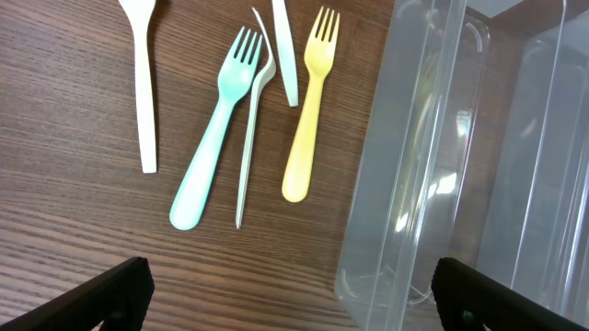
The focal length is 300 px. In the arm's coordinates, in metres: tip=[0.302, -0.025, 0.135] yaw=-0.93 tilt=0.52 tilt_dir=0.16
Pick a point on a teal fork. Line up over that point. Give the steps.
Teal fork: at (237, 69)
Going straight down, the gripper lands at: (245, 208)
Error right in the image ≈ -0.007 m
Error up in the image ≈ 0.109 m
Image right, in the arm's axes = (cos(yaw), sin(yaw)) = (cos(-0.93), sin(-0.93)) = (0.598, -0.802)
Image up, in the arm's axes = (-sin(yaw), cos(yaw)) = (0.802, 0.598)
Move = error right × image right + error up × image up = -0.007 × (0.598, -0.802) + 0.109 × (0.802, 0.598) = (0.083, 0.071) m
Target = tip + move = (0.302, -0.025) + (0.083, 0.071) = (0.385, 0.046) m
Length of the move = √(0.083² + 0.071²) = 0.109 m
Lined up to begin with (within 0.02 m)? 0.109 ≥ 0.02, so no
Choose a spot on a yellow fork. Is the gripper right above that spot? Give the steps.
Yellow fork: at (319, 53)
Going straight down, the gripper lands at: (245, 208)
Error right in the image ≈ 0.060 m
Error up in the image ≈ 0.129 m
Image right, in the arm's axes = (cos(yaw), sin(yaw)) = (cos(-0.93), sin(-0.93)) = (0.598, -0.802)
Image up, in the arm's axes = (-sin(yaw), cos(yaw)) = (0.802, 0.598)
Move = error right × image right + error up × image up = 0.060 × (0.598, -0.802) + 0.129 × (0.802, 0.598) = (0.139, 0.029) m
Target = tip + move = (0.302, -0.025) + (0.139, 0.029) = (0.441, 0.004) m
Length of the move = √(0.139² + 0.029²) = 0.142 m
Lined up (within 0.02 m)? 0.142 ≥ 0.02, so no
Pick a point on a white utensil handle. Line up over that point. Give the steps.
White utensil handle: at (144, 93)
Going straight down, the gripper lands at: (245, 208)
Error right in the image ≈ -0.075 m
Error up in the image ≈ 0.086 m
Image right, in the arm's axes = (cos(yaw), sin(yaw)) = (cos(-0.93), sin(-0.93)) = (0.598, -0.802)
Image up, in the arm's axes = (-sin(yaw), cos(yaw)) = (0.802, 0.598)
Move = error right × image right + error up × image up = -0.075 × (0.598, -0.802) + 0.086 × (0.802, 0.598) = (0.024, 0.112) m
Target = tip + move = (0.302, -0.025) + (0.024, 0.112) = (0.326, 0.087) m
Length of the move = √(0.024² + 0.112²) = 0.115 m
Lined up to begin with (within 0.02 m)? 0.115 ≥ 0.02, so no
